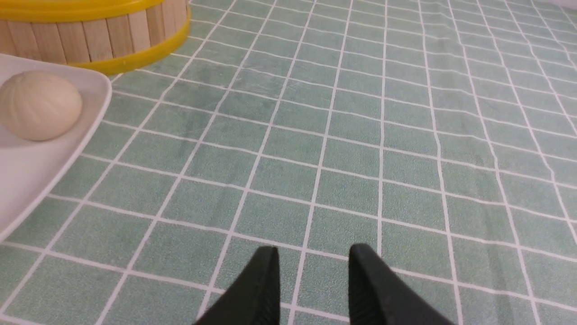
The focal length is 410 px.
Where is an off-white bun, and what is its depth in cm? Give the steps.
Location: (41, 99)
Edge pixels: (41, 71), (41, 140)
Apparent size = 140 - 71 = 69 px
Physical size ≈ 4.7 cm
Distance from the camera = focal length × physical size / apparent size = 410 × 4.7 / 69 = 27.9 cm
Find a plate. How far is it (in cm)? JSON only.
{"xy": [37, 163], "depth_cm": 27.7}
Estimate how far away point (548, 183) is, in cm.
34.1
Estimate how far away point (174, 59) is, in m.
0.405
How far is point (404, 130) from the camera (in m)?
0.370
